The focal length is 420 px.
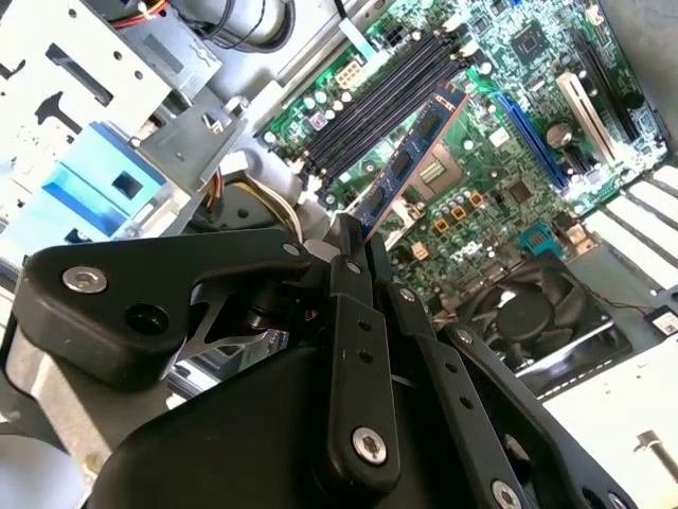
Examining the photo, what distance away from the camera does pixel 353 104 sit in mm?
318

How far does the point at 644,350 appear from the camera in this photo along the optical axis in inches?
9.90

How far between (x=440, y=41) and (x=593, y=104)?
13.2 cm

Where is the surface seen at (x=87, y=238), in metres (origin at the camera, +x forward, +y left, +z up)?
(0.214, 0.129, 0.008)

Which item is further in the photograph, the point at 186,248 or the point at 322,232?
the point at 322,232

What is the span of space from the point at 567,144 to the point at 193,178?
29.6 cm

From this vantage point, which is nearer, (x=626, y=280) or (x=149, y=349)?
(x=149, y=349)

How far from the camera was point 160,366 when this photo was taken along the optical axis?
0.07 meters

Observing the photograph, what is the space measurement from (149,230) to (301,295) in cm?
13.3

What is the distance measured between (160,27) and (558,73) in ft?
0.93

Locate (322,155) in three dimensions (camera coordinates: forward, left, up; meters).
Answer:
(0.337, 0.012, 0.079)

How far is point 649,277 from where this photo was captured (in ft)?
0.96

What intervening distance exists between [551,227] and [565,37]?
0.16 m

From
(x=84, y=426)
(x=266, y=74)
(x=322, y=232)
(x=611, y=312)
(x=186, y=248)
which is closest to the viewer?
(x=84, y=426)

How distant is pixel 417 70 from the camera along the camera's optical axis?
307 millimetres

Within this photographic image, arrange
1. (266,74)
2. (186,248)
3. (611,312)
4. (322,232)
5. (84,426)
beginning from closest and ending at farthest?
(84,426), (186,248), (611,312), (266,74), (322,232)

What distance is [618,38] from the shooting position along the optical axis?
30.3 centimetres

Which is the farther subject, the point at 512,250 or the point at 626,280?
the point at 512,250

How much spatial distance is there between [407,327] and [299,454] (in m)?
0.05

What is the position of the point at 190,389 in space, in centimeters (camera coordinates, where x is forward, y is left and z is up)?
(26.2, 9.3, -8.5)

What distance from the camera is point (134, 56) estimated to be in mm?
173

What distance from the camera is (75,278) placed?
0.231 ft

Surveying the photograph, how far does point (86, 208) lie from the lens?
0.20 metres
